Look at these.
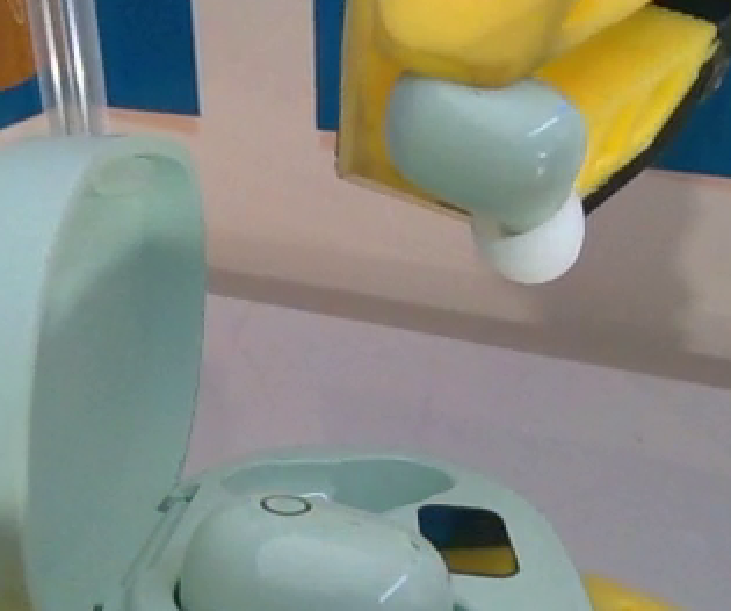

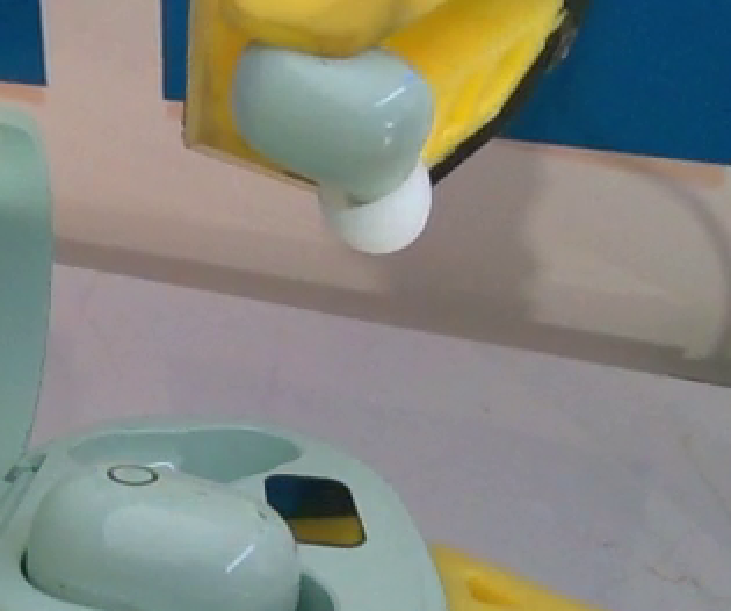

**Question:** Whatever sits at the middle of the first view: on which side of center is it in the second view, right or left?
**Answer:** left

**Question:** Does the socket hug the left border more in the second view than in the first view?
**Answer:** yes

